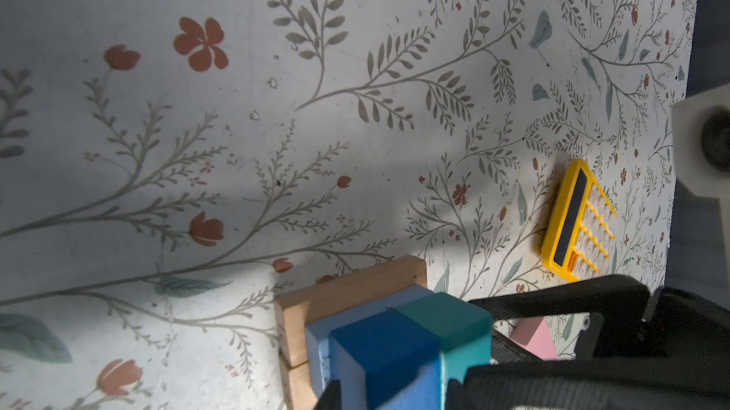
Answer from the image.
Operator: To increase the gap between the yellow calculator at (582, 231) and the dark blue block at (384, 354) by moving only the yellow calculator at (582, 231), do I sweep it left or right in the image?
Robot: Right
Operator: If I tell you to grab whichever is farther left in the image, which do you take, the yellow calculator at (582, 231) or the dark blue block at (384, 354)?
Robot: The dark blue block
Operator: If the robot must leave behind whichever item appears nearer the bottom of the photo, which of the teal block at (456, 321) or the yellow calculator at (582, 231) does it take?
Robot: The yellow calculator
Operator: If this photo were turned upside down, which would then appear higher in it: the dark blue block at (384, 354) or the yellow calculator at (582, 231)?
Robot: The dark blue block
